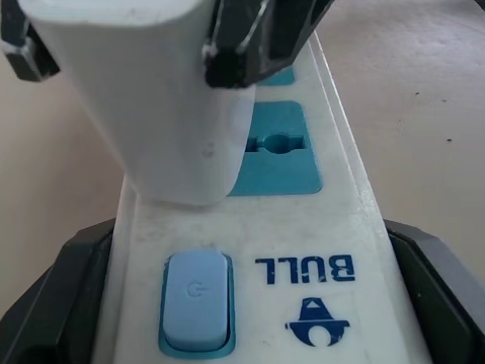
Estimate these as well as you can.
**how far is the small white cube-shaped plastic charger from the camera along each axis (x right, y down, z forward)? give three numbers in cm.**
(-0.8, -1.6, 5.5)

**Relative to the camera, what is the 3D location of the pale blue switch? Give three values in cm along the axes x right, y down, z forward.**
(0.0, 1.8, 7.2)

